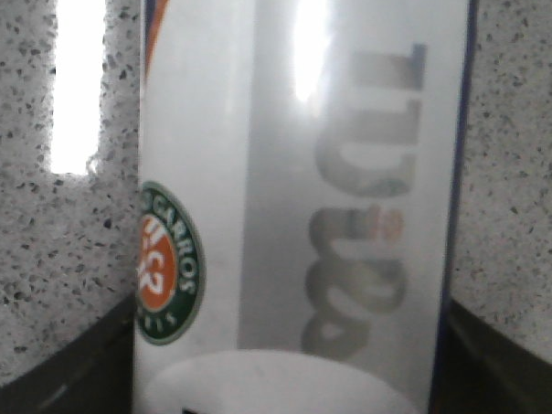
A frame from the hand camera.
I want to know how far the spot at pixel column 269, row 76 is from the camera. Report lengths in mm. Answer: The depth is 74mm.
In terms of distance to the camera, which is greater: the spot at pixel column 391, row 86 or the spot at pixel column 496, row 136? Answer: Probably the spot at pixel column 496, row 136.
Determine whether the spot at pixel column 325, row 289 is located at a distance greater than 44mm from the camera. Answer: yes
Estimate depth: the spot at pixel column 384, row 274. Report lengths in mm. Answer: Approximately 82mm.
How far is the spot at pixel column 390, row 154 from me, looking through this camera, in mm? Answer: About 78mm from the camera.
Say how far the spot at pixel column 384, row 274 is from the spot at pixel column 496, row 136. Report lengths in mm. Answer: They're about 108mm apart.
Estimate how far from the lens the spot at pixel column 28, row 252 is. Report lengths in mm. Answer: Roughly 134mm.
